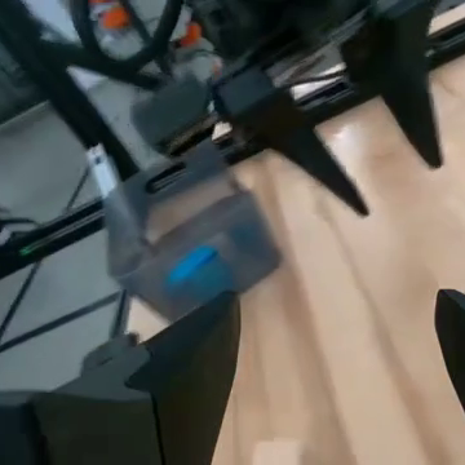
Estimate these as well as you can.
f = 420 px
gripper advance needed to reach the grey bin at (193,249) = 21.1 cm
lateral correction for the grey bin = Left
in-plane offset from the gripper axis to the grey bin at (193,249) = Left 9.3 cm, down 7.3 cm
